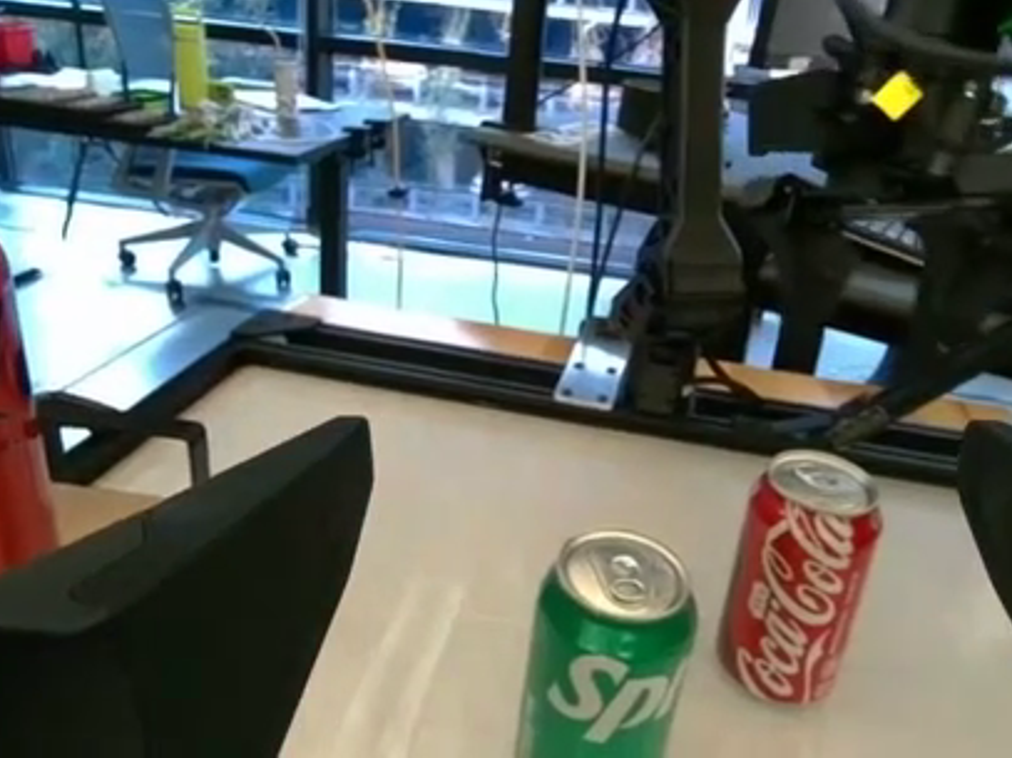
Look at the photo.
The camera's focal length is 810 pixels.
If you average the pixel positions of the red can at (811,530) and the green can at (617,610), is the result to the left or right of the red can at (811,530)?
left
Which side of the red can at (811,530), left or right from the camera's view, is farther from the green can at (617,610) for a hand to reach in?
right
